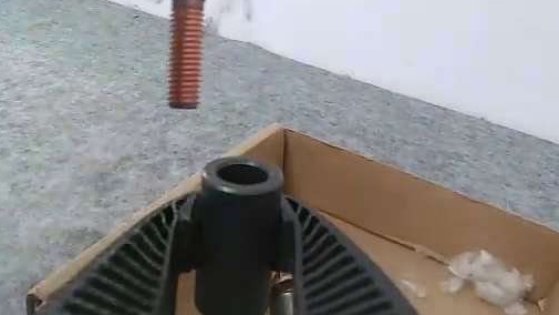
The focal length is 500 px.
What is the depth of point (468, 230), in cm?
22.6
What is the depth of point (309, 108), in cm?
36.7
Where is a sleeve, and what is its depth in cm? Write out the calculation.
Pixel: (236, 236)
Edges: (200, 240), (280, 242)
Span in pixels = √((280 - 200)² + (242 - 240)²) = 80 px
Physical span ≈ 1.9 cm
Distance = focal length × physical span / span in pixels = 500 × 1.9 / 80 = 11.9 cm
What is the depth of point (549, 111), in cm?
36.2
